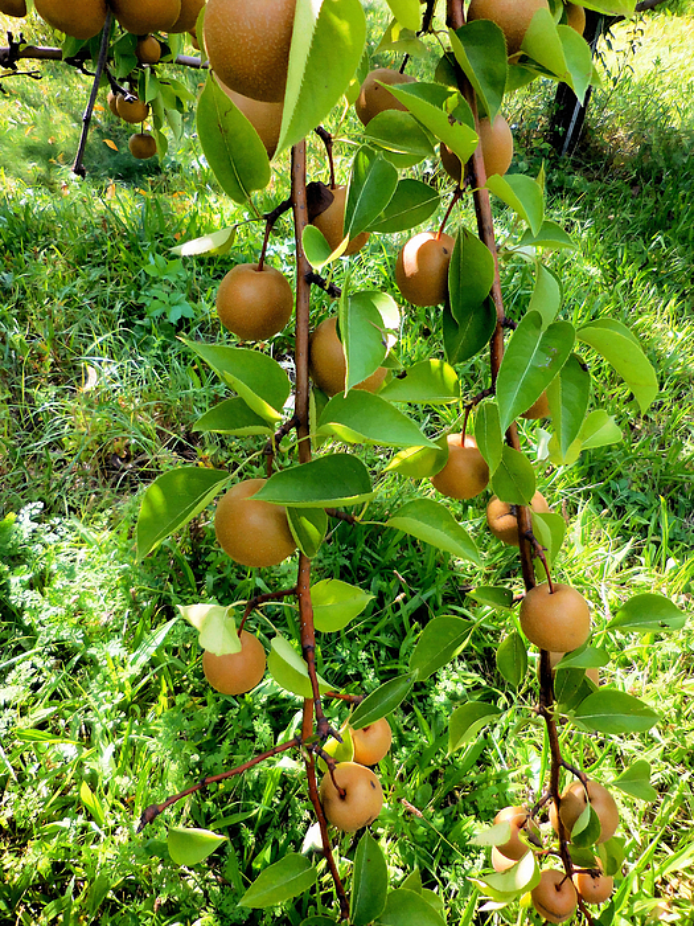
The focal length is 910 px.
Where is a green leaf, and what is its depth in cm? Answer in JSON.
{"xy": [230, 144], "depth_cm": 66.1}
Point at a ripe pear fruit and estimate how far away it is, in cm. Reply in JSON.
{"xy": [253, 527], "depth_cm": 68.7}
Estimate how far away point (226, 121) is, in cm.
64.1
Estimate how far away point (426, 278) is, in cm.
77.6
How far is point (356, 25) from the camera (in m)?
0.531
